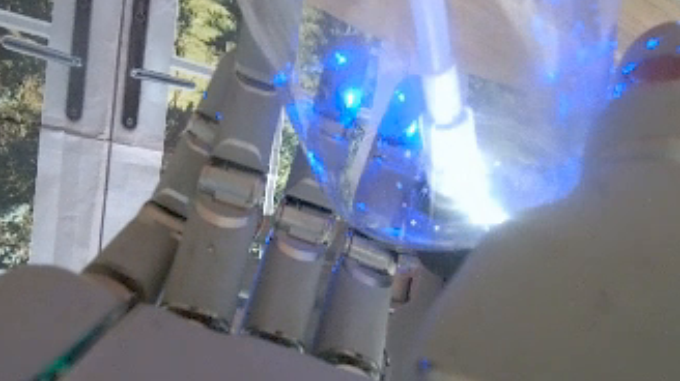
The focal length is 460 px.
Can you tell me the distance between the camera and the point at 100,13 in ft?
1.370

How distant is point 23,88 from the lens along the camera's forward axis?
1.274 ft

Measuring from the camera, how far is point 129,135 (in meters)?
0.430

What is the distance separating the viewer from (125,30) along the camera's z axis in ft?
1.403

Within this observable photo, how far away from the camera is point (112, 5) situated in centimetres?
42.2

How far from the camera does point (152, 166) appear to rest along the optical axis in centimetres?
44.1

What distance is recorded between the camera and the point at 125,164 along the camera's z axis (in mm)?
428

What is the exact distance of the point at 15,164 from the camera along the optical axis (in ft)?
1.263

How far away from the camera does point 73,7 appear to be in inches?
16.01
